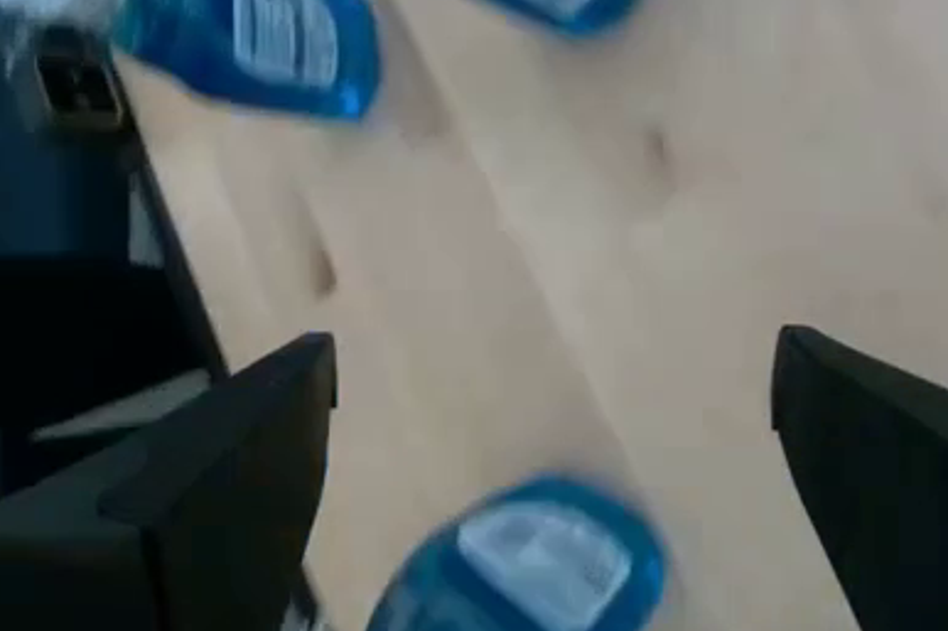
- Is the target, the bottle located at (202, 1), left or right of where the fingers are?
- left
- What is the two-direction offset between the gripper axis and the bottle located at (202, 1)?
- left 4.3 inches, up 1.2 inches
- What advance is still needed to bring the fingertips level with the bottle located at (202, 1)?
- 8.2 inches
